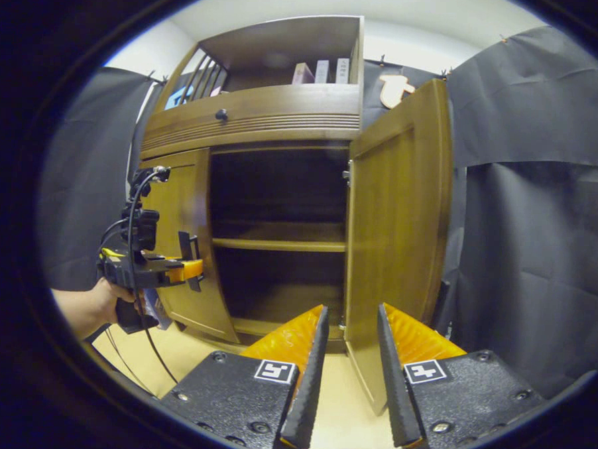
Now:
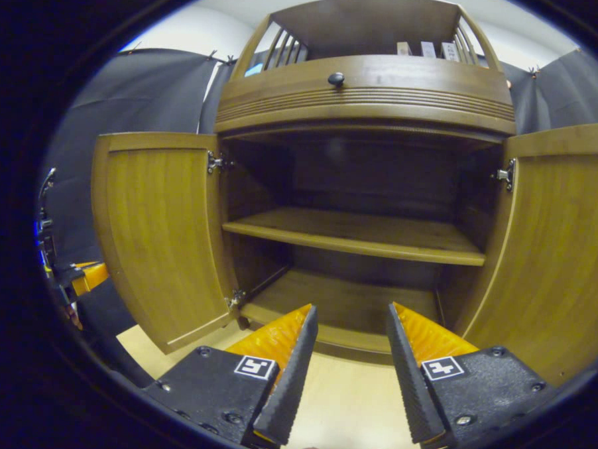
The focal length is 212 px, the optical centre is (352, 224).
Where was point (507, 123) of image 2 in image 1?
[351, 130]
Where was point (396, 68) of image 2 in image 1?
[271, 98]
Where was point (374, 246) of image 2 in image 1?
[254, 242]
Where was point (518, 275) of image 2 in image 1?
[361, 254]
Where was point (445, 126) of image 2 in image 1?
[297, 143]
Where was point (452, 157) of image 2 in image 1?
[336, 165]
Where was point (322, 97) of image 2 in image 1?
[213, 129]
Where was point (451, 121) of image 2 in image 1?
[304, 138]
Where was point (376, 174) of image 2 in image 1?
[271, 185]
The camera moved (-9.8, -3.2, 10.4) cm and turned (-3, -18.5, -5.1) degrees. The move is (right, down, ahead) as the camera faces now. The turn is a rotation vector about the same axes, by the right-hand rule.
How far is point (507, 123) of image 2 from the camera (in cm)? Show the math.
In image 1: (351, 130)
Lens distortion: too large to triangulate
Depth by eye: about 21.2 cm
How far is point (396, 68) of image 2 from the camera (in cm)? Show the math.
In image 1: (271, 98)
Lens distortion: too large to triangulate
Depth by eye: about 23.5 cm
